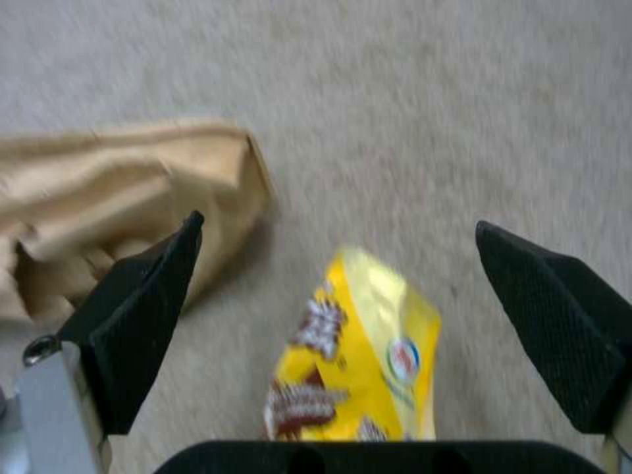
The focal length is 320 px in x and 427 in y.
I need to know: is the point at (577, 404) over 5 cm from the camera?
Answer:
yes
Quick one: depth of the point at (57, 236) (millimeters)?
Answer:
Roughly 143 mm from the viewpoint.
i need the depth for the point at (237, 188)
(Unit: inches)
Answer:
6.8 in or so.
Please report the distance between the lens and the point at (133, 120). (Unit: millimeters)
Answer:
236 mm from the camera.
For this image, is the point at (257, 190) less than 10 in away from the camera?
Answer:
yes
